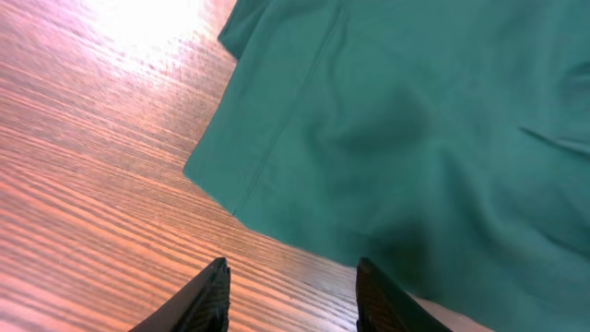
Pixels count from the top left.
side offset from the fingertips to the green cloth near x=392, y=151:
Right 0.068 m.
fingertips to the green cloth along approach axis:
0.122 m.
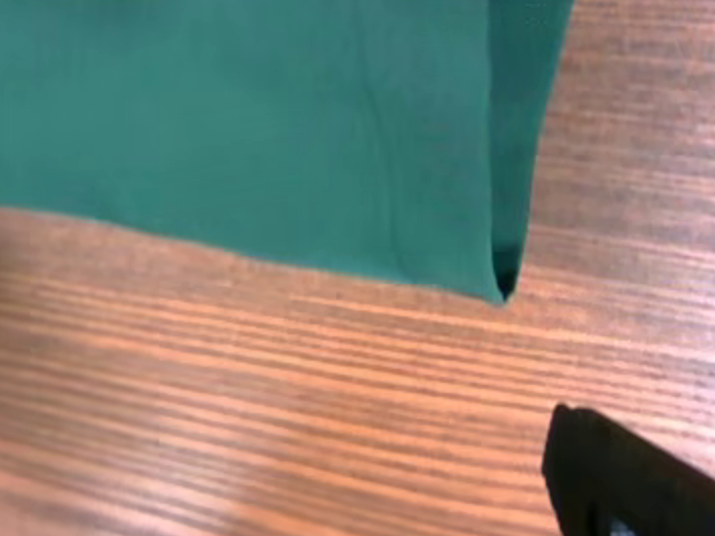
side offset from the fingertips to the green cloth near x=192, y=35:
Left 0.025 m.
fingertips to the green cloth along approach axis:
0.110 m.
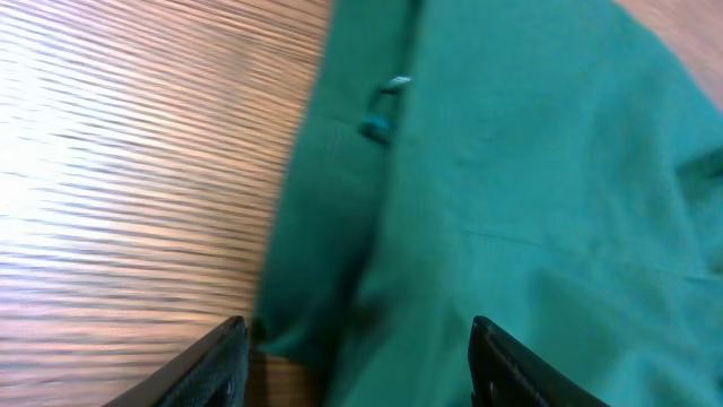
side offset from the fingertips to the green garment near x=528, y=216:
Right 0.074 m.
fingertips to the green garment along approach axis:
0.072 m.
